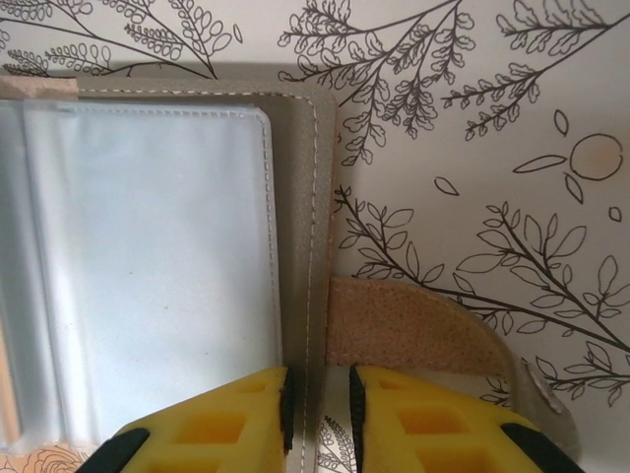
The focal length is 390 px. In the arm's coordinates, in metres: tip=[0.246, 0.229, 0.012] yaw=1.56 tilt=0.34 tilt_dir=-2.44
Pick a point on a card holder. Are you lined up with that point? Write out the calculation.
Card holder: at (139, 206)
Spot straight below the gripper: (322, 382)
Gap right in the image ~ -0.041 m
Gap up in the image ~ 0.044 m
Image right, in the arm's axes = (cos(yaw), sin(yaw)) = (cos(1.56), sin(1.56)) = (0.011, 1.000)
Image up, in the arm's axes = (-sin(yaw), cos(yaw)) = (-1.000, 0.011)
Move = gap right * image right + gap up * image up = -0.041 * (0.011, 1.000) + 0.044 * (-1.000, 0.011) = (-0.044, -0.041) m
Goal = tip + move = (0.246, 0.229) + (-0.044, -0.041) = (0.202, 0.188) m
Distance to move = sqrt((-0.044)**2 + (-0.041)**2) = 0.060 m
Lined up (within 0.02 m)? 0.060 >= 0.02, so no
